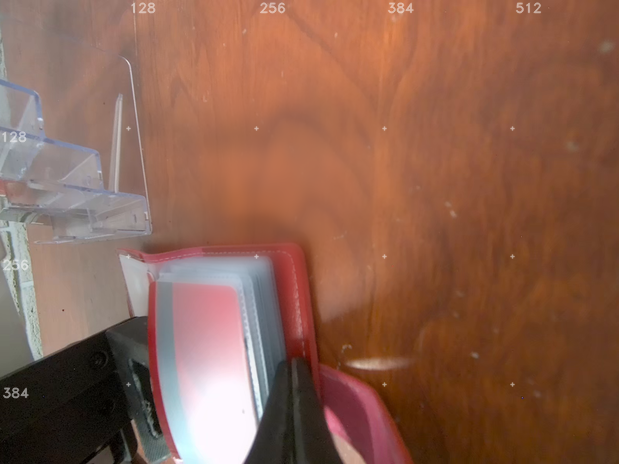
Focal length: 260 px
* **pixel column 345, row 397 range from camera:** 87 mm
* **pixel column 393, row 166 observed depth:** 74 mm
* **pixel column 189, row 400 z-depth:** 99 mm
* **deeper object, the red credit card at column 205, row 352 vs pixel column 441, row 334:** the red credit card at column 205, row 352
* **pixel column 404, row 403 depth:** 80 mm
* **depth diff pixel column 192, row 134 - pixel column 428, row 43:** 59 mm
